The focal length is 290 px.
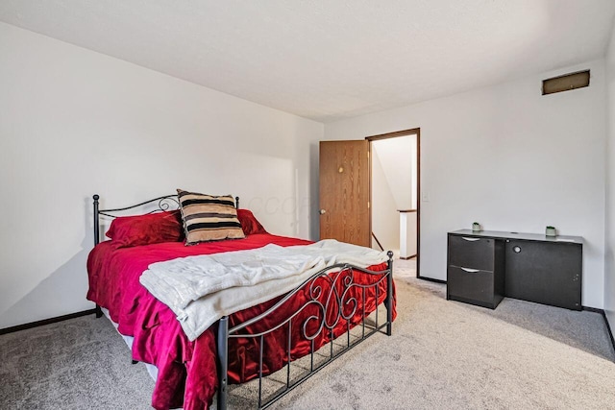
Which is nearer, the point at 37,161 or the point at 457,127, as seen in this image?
the point at 37,161

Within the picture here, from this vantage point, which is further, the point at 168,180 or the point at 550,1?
the point at 168,180

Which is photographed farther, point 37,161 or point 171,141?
point 171,141

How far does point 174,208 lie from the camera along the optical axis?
3121mm

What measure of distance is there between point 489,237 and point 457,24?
188 centimetres

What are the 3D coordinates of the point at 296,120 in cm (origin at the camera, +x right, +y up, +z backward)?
(-17, 130, -447)

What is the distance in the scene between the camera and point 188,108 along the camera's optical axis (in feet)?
10.6

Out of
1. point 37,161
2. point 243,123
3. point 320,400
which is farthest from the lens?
point 243,123

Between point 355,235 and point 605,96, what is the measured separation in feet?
9.80

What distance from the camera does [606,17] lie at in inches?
81.5

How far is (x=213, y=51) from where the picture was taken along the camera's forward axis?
8.37 ft

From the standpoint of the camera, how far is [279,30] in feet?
7.30

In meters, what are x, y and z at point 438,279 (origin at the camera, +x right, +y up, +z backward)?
(1.65, -0.94, -3.65)

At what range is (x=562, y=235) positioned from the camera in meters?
2.85

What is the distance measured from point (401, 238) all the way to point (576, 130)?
2.94 meters

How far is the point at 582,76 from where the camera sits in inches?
107

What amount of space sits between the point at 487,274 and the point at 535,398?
143 centimetres

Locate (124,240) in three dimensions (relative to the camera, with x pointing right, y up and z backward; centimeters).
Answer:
(-145, -28, -231)

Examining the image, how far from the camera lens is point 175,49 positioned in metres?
2.53

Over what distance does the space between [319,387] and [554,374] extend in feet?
4.56

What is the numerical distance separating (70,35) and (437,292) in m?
4.20

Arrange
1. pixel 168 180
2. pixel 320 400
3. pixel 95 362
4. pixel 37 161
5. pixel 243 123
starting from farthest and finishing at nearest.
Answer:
pixel 243 123 → pixel 168 180 → pixel 37 161 → pixel 95 362 → pixel 320 400

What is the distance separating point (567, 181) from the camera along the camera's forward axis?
2812mm
